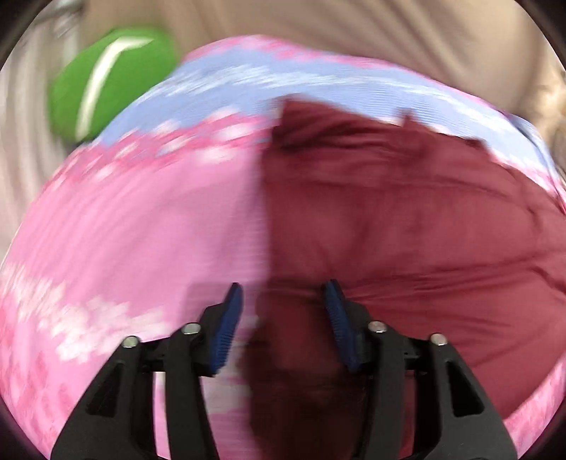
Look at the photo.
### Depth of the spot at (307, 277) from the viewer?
0.127 m.

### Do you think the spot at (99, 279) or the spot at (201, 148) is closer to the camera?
The spot at (99, 279).

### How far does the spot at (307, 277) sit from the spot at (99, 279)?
0.179 m.

